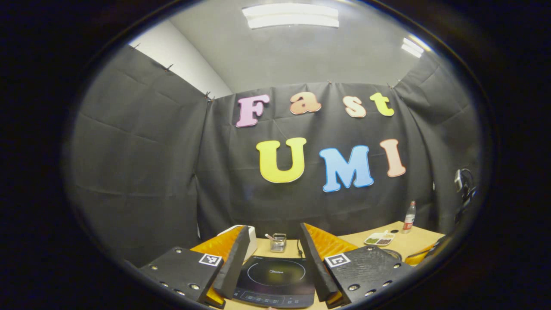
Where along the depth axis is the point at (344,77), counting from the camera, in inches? 71.1 in
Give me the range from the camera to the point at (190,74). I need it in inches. 47.0 in
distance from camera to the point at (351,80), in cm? 183.4 cm
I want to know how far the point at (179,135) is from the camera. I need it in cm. 85.3 cm
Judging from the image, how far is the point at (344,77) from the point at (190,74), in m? 2.420 m
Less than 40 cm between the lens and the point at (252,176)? no
